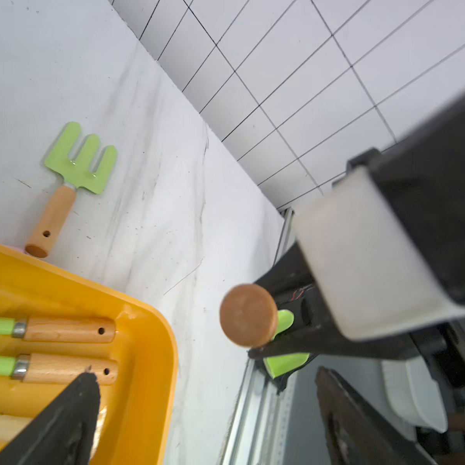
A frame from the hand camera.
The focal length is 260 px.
gripper-frame offset to the green hand fork seen at column 75, row 171 (centimeters):
left by 15 / up by 1 / forward by 26
the wooden handle seen at column 44, row 330 distance from fingertips (centimeters):
20
